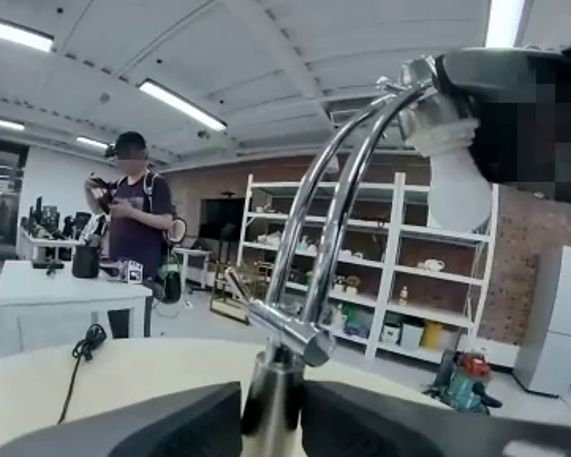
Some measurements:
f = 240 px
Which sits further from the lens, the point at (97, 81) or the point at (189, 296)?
point at (189, 296)

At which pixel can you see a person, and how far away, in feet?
(139, 226), 4 ft

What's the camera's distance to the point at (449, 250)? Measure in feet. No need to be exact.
9

